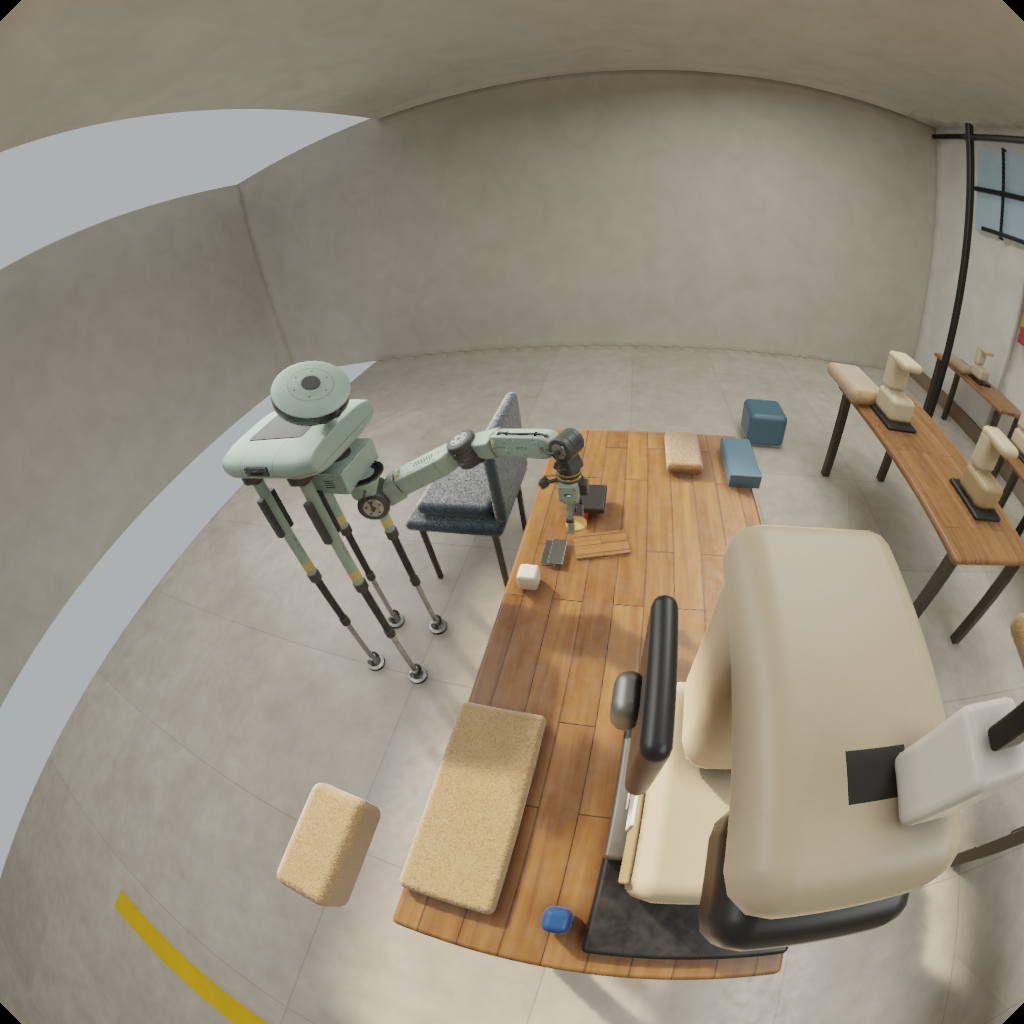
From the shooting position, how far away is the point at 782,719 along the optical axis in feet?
0.954

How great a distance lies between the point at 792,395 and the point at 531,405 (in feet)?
8.610

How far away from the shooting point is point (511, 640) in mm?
1155

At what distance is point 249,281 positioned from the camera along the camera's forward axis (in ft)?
16.026

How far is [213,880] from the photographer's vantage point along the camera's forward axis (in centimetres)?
110.0

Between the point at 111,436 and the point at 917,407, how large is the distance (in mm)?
7345

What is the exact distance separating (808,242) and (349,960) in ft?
21.572

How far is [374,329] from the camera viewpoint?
17.869 ft

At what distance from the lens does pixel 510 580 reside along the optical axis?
1325 millimetres

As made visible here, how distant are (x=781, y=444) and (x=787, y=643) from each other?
320.3 centimetres

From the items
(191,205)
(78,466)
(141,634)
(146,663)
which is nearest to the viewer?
(146,663)

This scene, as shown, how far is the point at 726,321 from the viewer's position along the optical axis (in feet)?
13.890

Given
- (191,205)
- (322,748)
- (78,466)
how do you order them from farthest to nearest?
1. (191,205)
2. (78,466)
3. (322,748)

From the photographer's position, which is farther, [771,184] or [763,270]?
[763,270]

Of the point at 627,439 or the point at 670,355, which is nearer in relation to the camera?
the point at 627,439

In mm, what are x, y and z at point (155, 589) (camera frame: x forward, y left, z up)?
(2699, 3021, -657)

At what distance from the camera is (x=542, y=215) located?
3977 mm

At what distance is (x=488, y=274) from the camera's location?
460.8 cm

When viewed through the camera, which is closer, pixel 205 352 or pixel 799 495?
pixel 799 495

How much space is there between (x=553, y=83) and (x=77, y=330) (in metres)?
5.707

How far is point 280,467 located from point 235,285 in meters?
5.794

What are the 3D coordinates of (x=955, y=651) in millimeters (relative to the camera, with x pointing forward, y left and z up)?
(1340, -2434, -766)

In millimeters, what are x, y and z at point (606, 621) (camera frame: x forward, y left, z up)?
(1154, -265, -307)
